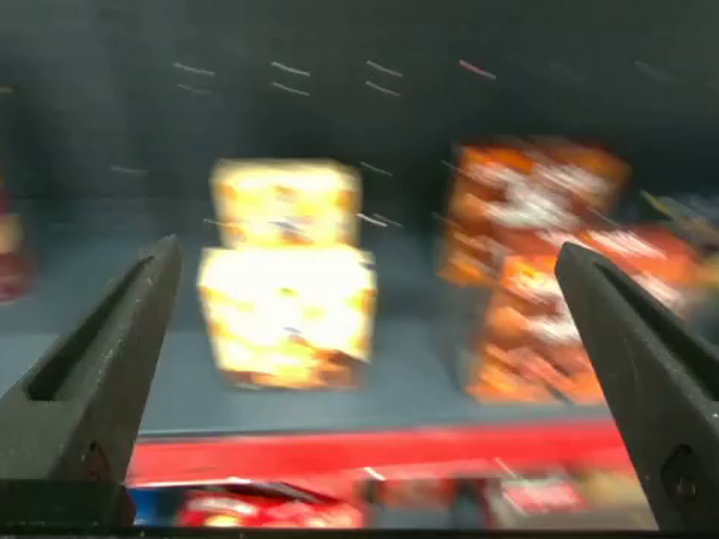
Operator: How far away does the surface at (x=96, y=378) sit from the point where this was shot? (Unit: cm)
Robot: 7.6 centimetres
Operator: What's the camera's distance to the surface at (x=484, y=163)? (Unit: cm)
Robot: 46.9 centimetres
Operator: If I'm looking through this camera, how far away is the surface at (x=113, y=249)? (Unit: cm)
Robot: 58.9 centimetres
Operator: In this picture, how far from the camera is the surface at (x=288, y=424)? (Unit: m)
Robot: 0.435 metres
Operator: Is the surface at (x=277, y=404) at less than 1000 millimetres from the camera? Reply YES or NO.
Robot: YES
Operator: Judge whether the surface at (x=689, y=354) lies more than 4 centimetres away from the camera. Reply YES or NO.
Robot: YES
